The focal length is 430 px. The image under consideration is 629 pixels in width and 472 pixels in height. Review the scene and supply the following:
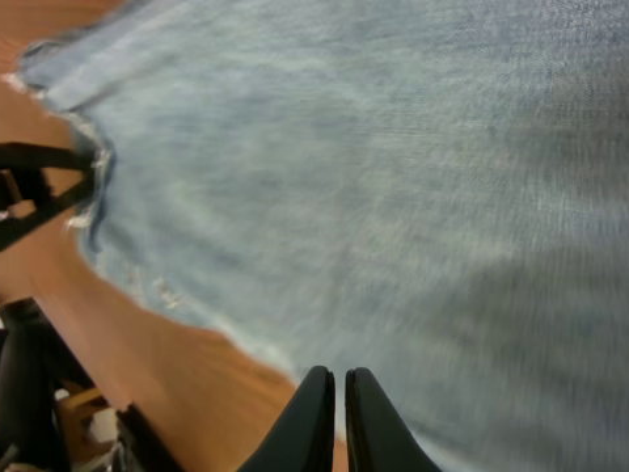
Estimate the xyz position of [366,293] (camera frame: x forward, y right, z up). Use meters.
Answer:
(0.187, 0.023, -0.025)

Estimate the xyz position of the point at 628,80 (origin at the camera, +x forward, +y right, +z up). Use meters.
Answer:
(0.111, 0.086, 0.043)

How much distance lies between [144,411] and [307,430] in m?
0.477

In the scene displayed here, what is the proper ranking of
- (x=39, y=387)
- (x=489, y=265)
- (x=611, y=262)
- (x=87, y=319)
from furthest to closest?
(x=39, y=387)
(x=87, y=319)
(x=489, y=265)
(x=611, y=262)

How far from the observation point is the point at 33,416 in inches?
58.65

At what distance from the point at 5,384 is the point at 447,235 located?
180.5 centimetres

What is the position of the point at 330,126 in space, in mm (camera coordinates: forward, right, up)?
(183, 7, 47)

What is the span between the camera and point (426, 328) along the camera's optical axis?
17.1 cm

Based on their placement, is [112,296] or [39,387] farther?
[39,387]

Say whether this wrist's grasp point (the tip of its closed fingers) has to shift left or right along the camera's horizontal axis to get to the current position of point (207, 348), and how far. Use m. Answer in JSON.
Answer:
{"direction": "left", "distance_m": 0.086}

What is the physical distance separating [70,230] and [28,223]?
10.59 inches

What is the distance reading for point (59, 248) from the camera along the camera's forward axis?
1.852 feet

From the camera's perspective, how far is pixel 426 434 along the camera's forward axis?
179 millimetres

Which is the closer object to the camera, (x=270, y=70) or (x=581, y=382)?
(x=581, y=382)

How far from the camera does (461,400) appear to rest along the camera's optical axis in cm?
16.6

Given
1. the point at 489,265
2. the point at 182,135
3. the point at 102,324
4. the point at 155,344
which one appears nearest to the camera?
the point at 489,265

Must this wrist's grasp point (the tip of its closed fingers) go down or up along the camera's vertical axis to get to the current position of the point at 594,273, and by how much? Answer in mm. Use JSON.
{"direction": "up", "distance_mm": 23}

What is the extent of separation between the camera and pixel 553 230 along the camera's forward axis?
0.133 metres

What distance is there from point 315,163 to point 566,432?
143mm

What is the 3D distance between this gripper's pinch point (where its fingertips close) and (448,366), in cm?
8.9

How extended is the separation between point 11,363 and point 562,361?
183.7 centimetres

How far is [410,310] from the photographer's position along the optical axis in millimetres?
174

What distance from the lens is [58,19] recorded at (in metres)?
0.397

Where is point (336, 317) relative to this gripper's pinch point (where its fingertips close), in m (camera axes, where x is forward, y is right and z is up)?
(0.107, 0.005, -0.004)

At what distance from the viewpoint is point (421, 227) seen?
165 millimetres

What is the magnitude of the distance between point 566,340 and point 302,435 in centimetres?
11.4

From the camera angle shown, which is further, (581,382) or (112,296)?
(112,296)
